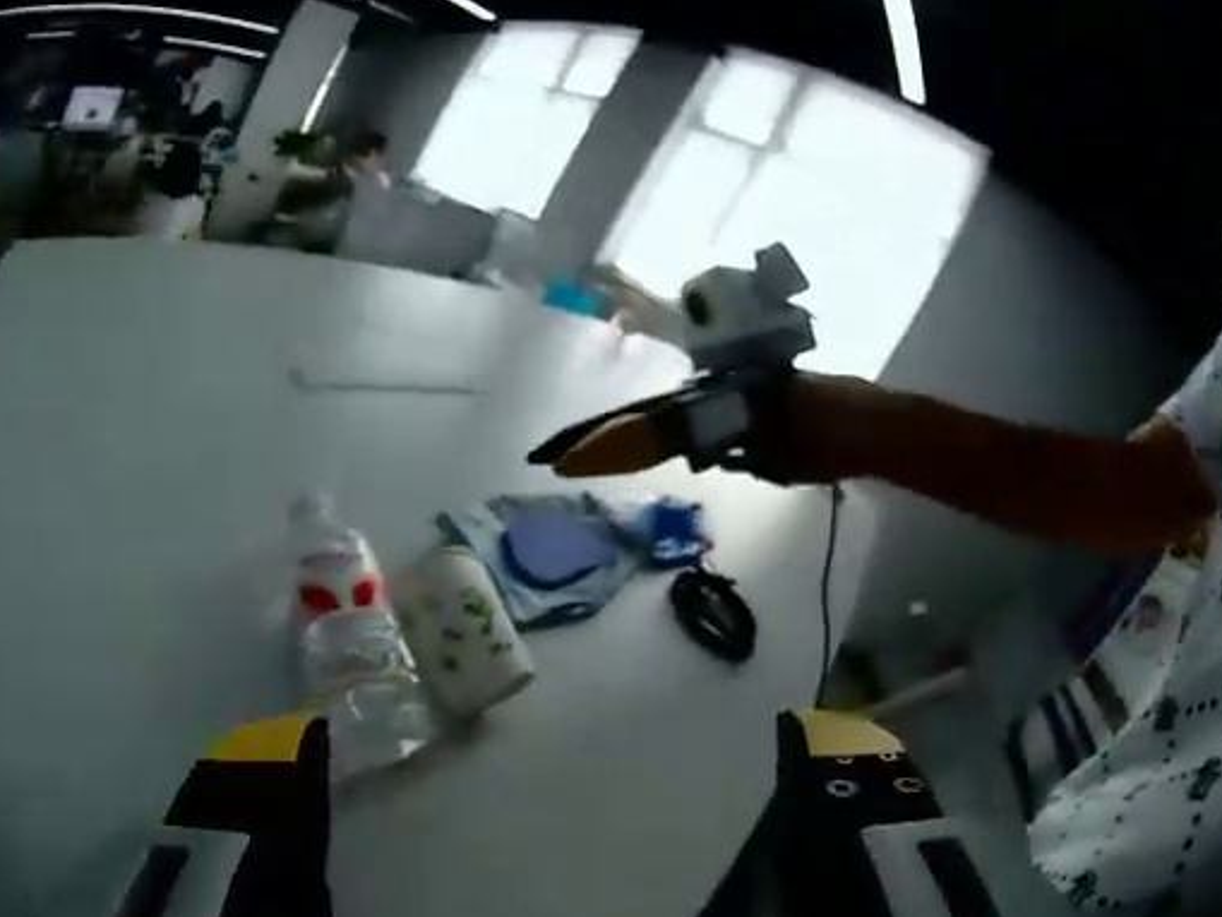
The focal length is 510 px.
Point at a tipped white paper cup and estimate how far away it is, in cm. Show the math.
Location: (471, 630)
Opposite edges: (421, 554), (494, 705)
Apparent size = √((494 - 421)² + (705 - 554)²) = 168 px
Physical size ≈ 9.2 cm
Distance from the camera = focal length × physical size / apparent size = 510 × 9.2 / 168 = 27.9 cm
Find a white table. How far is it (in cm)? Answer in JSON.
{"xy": [130, 466], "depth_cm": 28.5}
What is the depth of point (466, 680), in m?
0.250
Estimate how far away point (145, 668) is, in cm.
19.5
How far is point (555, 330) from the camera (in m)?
1.246
